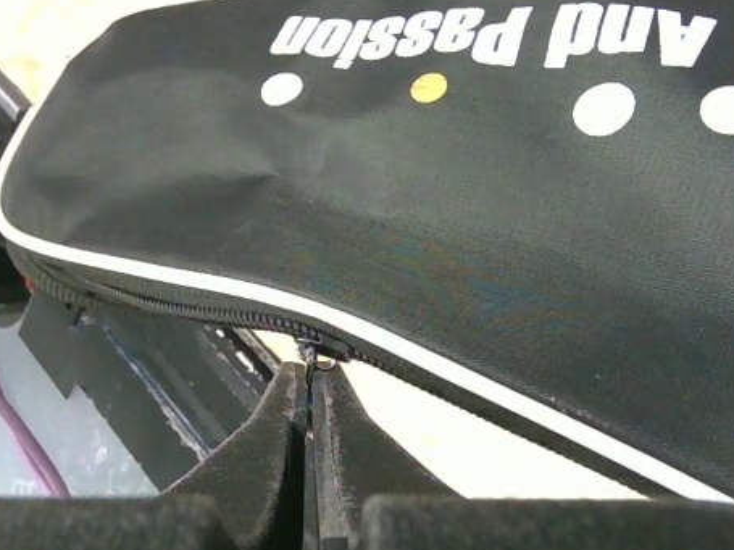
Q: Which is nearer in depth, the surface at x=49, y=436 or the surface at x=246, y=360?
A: the surface at x=246, y=360
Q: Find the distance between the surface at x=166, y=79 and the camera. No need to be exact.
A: 20cm
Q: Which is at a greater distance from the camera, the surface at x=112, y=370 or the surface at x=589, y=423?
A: the surface at x=112, y=370
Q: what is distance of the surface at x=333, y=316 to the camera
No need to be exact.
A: 13cm
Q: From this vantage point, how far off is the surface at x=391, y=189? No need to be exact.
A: 15cm
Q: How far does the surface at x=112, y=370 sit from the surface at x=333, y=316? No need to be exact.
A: 32cm
